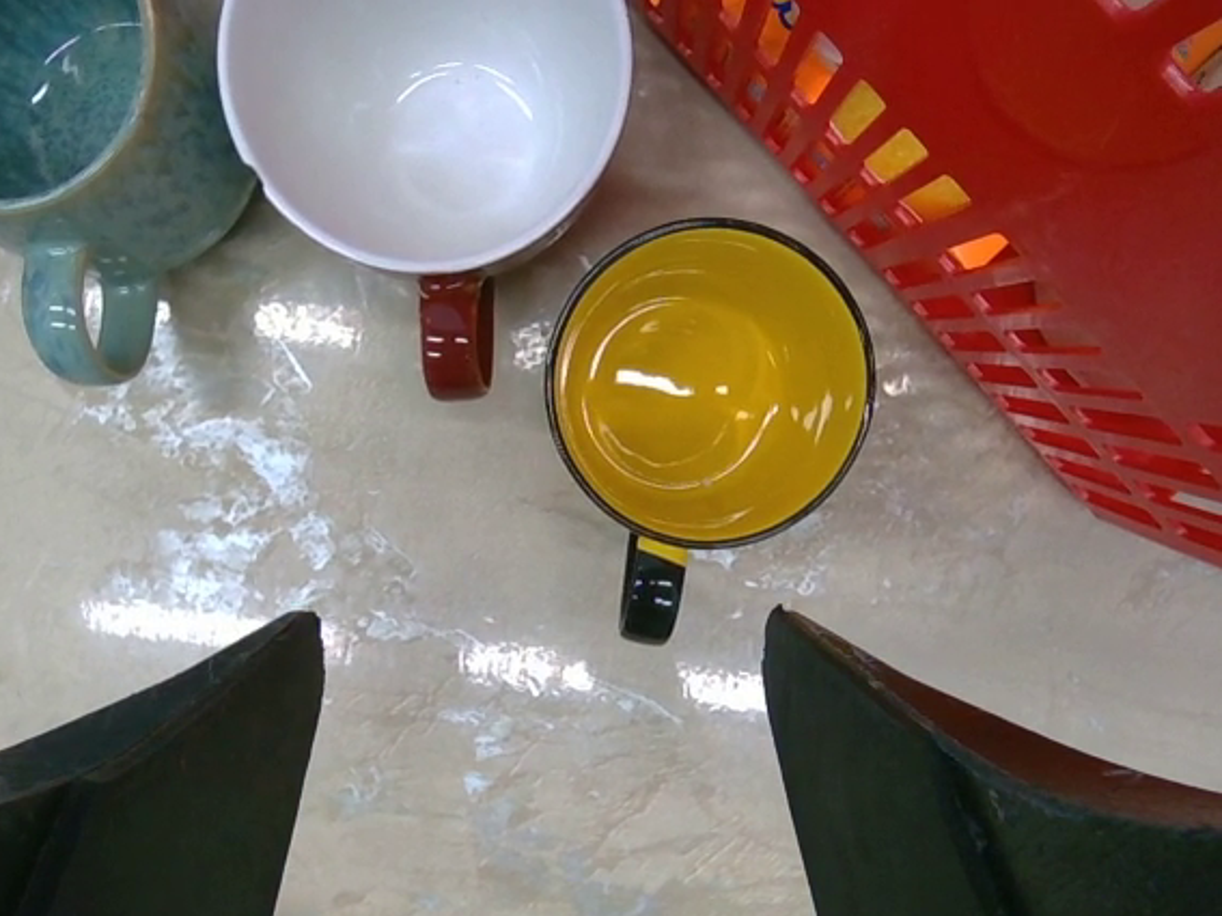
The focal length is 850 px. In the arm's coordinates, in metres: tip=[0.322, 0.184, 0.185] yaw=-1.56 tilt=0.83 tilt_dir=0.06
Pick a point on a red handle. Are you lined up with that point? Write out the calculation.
Red handle: pixel (457, 339)
Where the gripper would land if lowered vertically: (570, 552)
Offset right in the image ≈ -0.030 m
Offset up in the image ≈ 0.066 m
Image right, in the arm's axes = (cos(yaw), sin(yaw)) = (cos(-1.56), sin(-1.56)) = (0.011, -1.000)
Image up, in the arm's axes = (-sin(yaw), cos(yaw)) = (1.000, 0.011)
Move = offset right * image right + offset up * image up = -0.030 * (0.011, -1.000) + 0.066 * (1.000, 0.011) = (0.066, 0.031) m
New position = tip + move = (0.322, 0.184) + (0.066, 0.031) = (0.388, 0.215) m
Distance to move = sqrt(0.066^2 + 0.031^2) = 0.073 m
Lined up (within 0.02 m)? 0.073 >= 0.02, so no
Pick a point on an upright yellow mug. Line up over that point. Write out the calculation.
Upright yellow mug: pixel (710, 386)
Where the gripper would land if lowered vertically: (570, 552)
Offset right in the image ≈ 0.050 m
Offset up in the image ≈ 0.060 m
Image right, in the arm's axes = (cos(yaw), sin(yaw)) = (cos(-1.56), sin(-1.56)) = (0.011, -1.000)
Image up, in the arm's axes = (-sin(yaw), cos(yaw)) = (1.000, 0.011)
Move = offset right * image right + offset up * image up = 0.050 * (0.011, -1.000) + 0.060 * (1.000, 0.011) = (0.061, -0.049) m
New position = tip + move = (0.322, 0.184) + (0.061, -0.049) = (0.383, 0.135) m
Distance to move = sqrt(0.061^2 + (-0.049)^2) = 0.078 m
Lined up to begin with (within 0.02 m)? 0.078 >= 0.02, so no
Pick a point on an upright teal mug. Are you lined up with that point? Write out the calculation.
Upright teal mug: pixel (5, 108)
Where the gripper would land if lowered vertically: (570, 552)
Offset right in the image ≈ -0.193 m
Offset up in the image ≈ 0.154 m
Image right, in the arm's axes = (cos(yaw), sin(yaw)) = (cos(-1.56), sin(-1.56)) = (0.011, -1.000)
Image up, in the arm's axes = (-sin(yaw), cos(yaw)) = (1.000, 0.011)
Move = offset right * image right + offset up * image up = -0.193 * (0.011, -1.000) + 0.154 * (1.000, 0.011) = (0.152, 0.195) m
New position = tip + move = (0.322, 0.184) + (0.152, 0.195) = (0.474, 0.379) m
Distance to move = sqrt(0.152^2 + 0.195^2) = 0.247 m
Lined up (within 0.02 m)? 0.247 >= 0.02, so no
